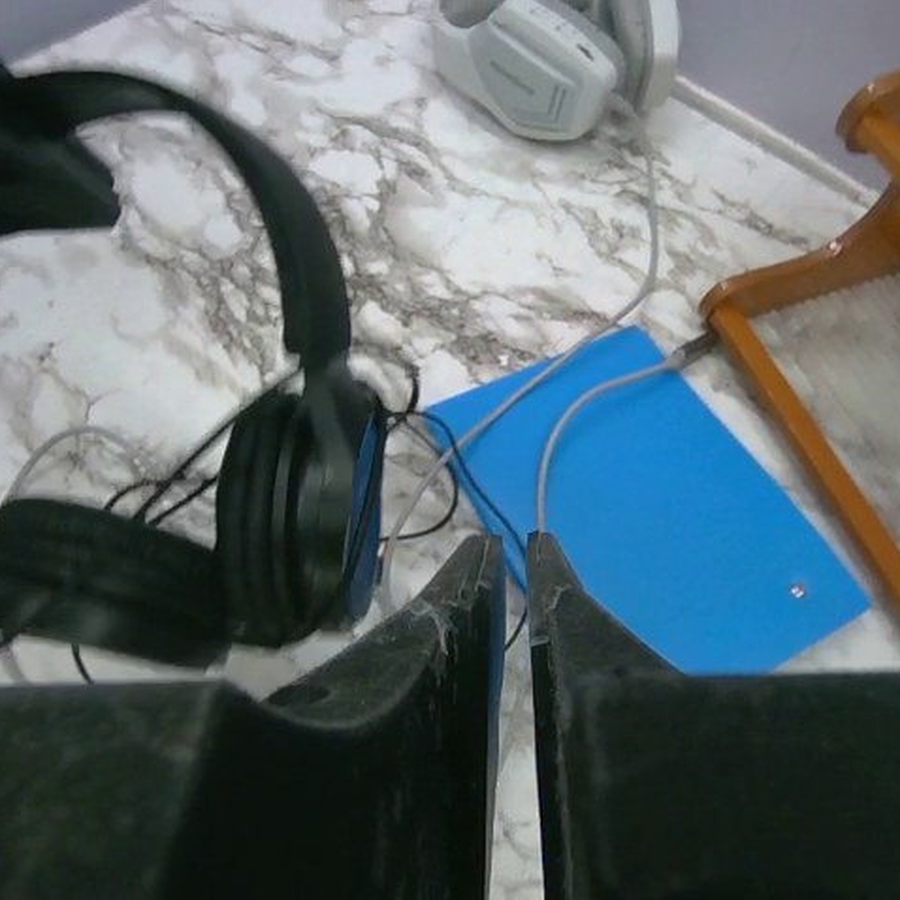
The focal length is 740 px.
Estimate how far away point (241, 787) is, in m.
0.040
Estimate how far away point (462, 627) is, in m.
0.100
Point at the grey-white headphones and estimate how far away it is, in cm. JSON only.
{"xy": [543, 61], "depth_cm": 50.8}
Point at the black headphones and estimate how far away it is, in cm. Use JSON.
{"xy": [78, 575], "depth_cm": 17.9}
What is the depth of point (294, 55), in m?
0.600
